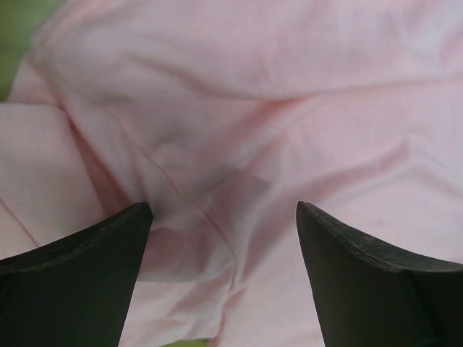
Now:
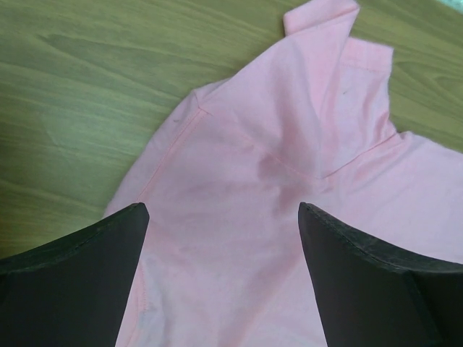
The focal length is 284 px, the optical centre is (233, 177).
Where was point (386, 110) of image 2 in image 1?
out of view
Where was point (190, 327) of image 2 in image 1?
[293, 88]
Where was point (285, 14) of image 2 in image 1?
out of view
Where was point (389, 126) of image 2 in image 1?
out of view
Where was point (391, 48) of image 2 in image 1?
out of view
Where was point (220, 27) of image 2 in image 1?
out of view
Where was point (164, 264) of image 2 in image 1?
out of view
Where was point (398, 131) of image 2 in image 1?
out of view
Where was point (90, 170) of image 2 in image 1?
out of view
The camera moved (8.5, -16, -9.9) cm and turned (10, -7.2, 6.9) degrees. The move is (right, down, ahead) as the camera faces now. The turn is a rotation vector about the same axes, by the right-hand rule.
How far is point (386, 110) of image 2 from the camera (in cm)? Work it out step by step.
Same point in image 1: out of view, so can't triangulate
Depth ≈ 25.9 cm
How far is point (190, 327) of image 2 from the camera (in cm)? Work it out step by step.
Same point in image 1: (293, 88)
Lens distortion: small
Corrected for the turn = (293, 88) rotated by (-10, 7.2, -6.9) degrees = (320, 130)
Shift in y = 130 − 327 = -197 px
Pixels from centre = 130 − 177 = -47 px
Depth = (focal length × move down − pixels from centre × move ahead) ÷ shift = (284 × (-16) − (-47) × (-9.9)) ÷ (-197) = (-4544 − 465.3) ÷ (-197) = -5009.3 ÷ (-197) = 25.4 cm
